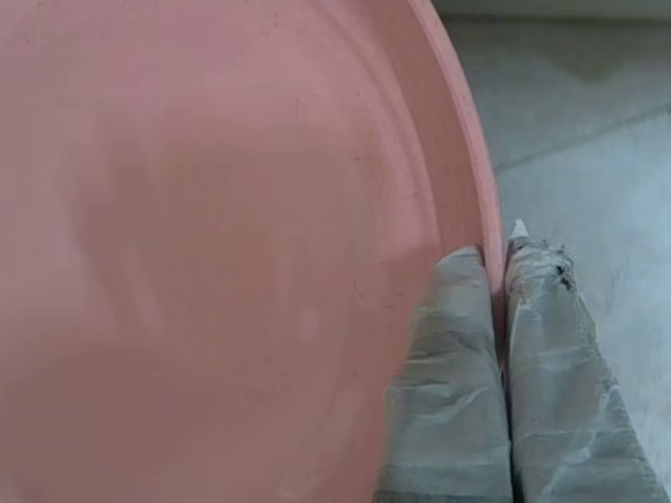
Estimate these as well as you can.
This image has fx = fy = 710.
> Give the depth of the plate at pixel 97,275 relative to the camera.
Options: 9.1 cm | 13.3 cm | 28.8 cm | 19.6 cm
19.6 cm
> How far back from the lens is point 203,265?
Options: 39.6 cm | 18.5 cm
18.5 cm
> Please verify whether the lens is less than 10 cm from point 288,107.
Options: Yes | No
No
